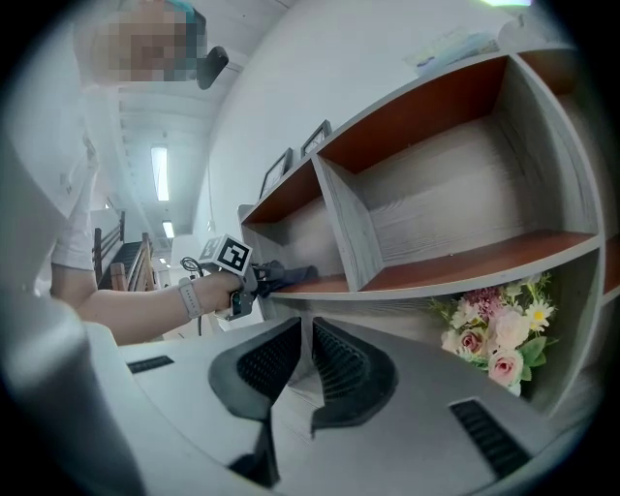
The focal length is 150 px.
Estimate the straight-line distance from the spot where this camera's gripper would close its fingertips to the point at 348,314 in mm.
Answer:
294

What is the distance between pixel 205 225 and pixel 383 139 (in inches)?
76.51

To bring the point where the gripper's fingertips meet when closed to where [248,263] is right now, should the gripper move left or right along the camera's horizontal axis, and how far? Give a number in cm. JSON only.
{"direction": "left", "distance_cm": 11.3}

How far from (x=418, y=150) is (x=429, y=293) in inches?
9.59

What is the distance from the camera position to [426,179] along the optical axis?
201 mm

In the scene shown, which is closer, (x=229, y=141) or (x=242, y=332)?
(x=242, y=332)

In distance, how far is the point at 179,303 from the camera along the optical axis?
7.00 inches

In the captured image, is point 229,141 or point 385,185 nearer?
point 385,185

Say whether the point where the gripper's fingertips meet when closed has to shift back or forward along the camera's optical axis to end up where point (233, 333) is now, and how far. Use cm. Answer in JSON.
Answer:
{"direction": "back", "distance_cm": 3.4}

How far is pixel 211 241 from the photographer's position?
26.0 cm

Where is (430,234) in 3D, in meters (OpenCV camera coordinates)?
(0.210, -0.021, 0.211)

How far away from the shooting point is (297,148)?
399 mm

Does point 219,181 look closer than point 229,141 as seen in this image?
No

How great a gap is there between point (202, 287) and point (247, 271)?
8.6cm

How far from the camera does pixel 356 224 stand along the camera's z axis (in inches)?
8.98

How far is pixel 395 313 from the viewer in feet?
0.88

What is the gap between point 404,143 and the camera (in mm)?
198

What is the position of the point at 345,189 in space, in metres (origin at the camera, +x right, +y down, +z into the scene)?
(0.060, -0.096, 0.232)

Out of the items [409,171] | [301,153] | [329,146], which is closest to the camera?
[329,146]

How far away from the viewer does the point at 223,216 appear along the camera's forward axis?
98.7 centimetres

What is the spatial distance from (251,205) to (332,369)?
474 millimetres

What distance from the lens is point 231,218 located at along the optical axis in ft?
2.83

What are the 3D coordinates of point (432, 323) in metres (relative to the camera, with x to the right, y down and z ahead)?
(0.238, 0.148, 0.214)

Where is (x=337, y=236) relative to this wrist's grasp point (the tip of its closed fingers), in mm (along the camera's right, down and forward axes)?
(45, -66, 89)

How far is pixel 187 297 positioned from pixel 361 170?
40.1 cm

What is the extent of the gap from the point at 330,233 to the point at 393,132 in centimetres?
25.4

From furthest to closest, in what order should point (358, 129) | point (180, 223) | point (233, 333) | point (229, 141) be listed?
point (180, 223), point (229, 141), point (358, 129), point (233, 333)
